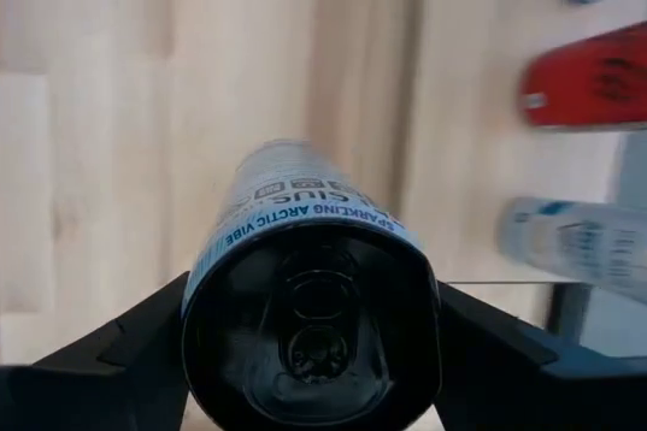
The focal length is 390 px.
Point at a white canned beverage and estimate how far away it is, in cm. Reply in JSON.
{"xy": [312, 301], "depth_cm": 7.7}
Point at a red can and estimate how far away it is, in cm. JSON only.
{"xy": [590, 82], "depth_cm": 24.8}
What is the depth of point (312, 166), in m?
0.12
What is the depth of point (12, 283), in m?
0.31
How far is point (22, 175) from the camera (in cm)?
29.8
